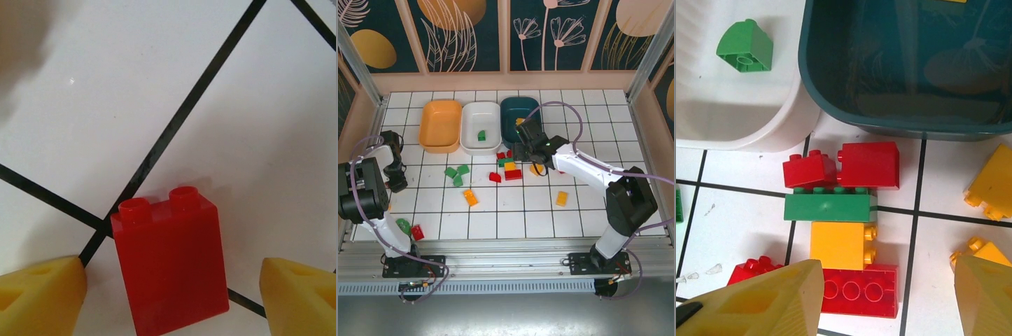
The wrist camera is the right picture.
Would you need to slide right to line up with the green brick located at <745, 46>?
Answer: no
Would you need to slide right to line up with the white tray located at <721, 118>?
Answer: no
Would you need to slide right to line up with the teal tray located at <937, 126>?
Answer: yes
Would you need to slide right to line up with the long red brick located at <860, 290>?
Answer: no
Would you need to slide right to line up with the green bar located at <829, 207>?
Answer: no
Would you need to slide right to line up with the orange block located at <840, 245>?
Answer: no
